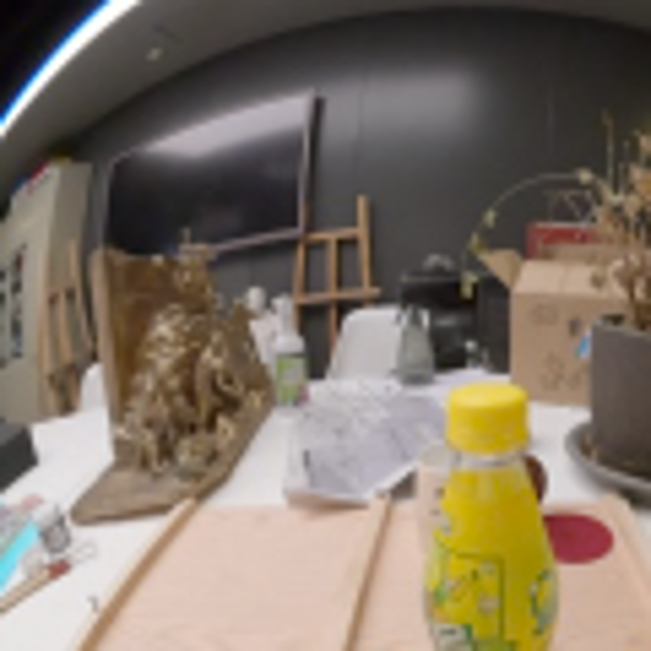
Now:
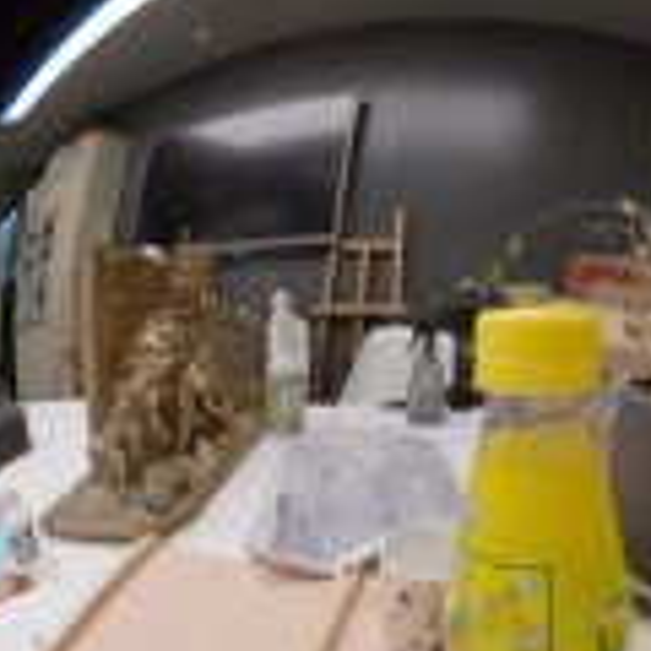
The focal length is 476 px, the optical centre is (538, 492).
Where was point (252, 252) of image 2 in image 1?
[221, 254]
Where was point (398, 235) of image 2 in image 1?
[362, 222]
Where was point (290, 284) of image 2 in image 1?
[260, 281]
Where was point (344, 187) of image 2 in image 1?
[306, 181]
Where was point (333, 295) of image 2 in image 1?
[304, 286]
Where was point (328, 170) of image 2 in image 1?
[288, 168]
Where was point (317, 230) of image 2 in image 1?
[284, 225]
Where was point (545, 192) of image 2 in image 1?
[500, 166]
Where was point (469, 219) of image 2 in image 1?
[429, 199]
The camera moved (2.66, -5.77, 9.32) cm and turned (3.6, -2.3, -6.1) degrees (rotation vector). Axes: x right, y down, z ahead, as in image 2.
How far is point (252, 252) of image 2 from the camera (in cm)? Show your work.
Same point in image 1: (221, 254)
Lens distortion: too large to triangulate
Depth ~ 201.9 cm
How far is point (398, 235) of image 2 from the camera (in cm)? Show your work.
Same point in image 1: (362, 222)
Lens distortion: too large to triangulate
Depth ~ 206.1 cm
